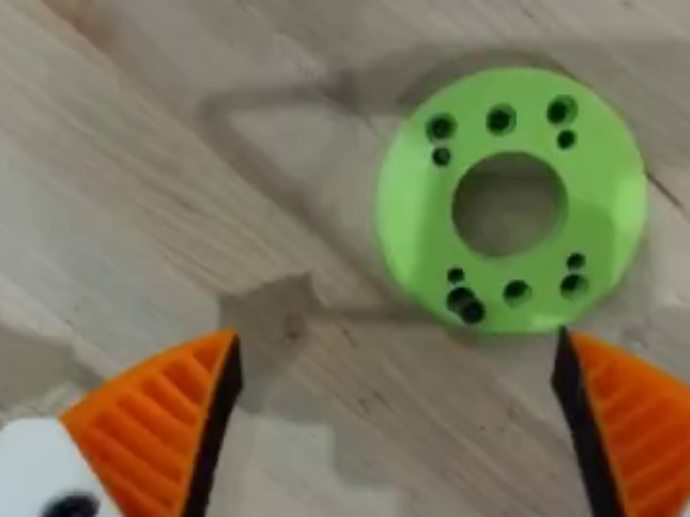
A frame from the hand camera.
The picture puts the green disc at <507, 110> at a depth of two hundred twenty-eight millimetres.
Measured across, the green disc at <507, 110> comes to eighty-eight millimetres.
